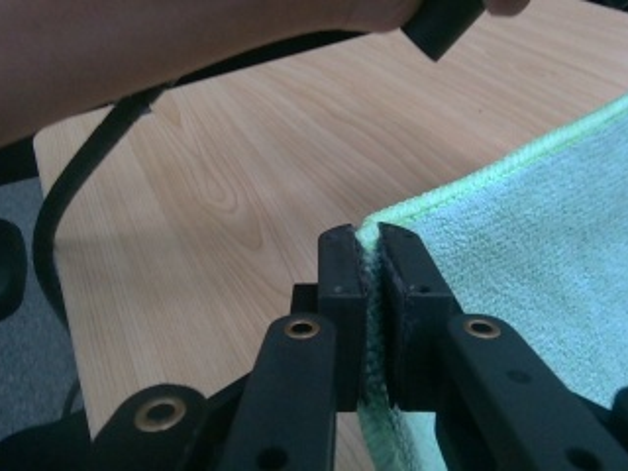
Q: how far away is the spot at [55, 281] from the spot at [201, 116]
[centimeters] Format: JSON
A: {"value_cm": 17.0}
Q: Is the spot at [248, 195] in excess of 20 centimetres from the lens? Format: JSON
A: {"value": true}
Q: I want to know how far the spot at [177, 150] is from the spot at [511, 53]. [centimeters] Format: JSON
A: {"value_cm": 32.0}
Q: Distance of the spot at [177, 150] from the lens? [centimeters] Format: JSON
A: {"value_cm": 31.2}
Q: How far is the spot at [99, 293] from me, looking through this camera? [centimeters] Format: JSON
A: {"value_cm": 22.2}
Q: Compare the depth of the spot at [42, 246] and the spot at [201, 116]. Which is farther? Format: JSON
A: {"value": "spot at [201, 116]"}
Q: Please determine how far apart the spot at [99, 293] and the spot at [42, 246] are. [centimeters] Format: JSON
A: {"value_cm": 5.3}
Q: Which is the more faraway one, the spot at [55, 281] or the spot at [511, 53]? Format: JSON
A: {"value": "spot at [511, 53]"}
